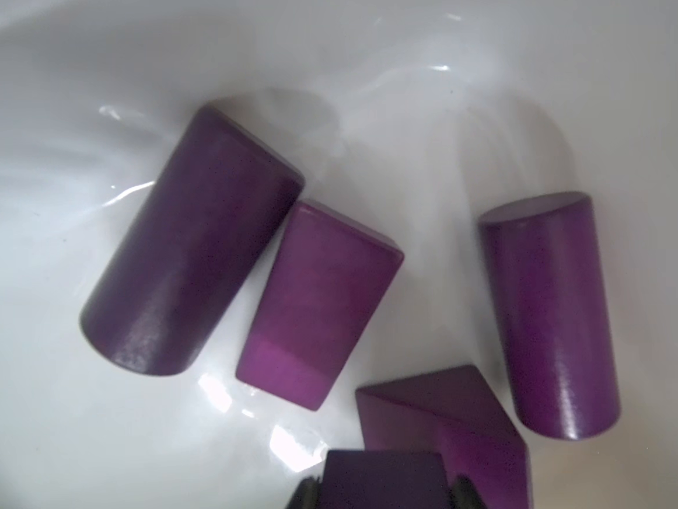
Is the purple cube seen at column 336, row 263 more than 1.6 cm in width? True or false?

True.

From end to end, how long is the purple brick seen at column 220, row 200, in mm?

59 mm.

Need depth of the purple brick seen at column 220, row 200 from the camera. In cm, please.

8.8 cm.

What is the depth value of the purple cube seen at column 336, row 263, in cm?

9.8 cm.

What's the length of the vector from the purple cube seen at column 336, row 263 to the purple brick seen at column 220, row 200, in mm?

30 mm.

